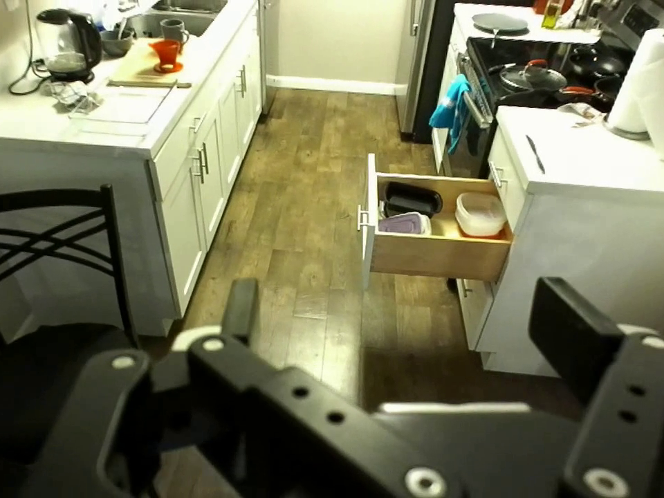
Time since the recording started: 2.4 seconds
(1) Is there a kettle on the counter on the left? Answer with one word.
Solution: Yes
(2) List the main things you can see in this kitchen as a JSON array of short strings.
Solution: ["kettle", "sink", "cutting board", "mugs", "cabinets", "drawer", "plastic containers", "stove", "pans", "cloth", "paper towel roll", "chair", "gripper"]
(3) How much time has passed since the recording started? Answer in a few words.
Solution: 2.4 seconds
(4) what's the real distance the black chair at <24, 201> to the point at <216, 95>
Answer in centimeters. Tell me briefly.
Solution: The distance is about 117 centimetres.
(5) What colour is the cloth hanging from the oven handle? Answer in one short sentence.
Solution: The cloth is blue.
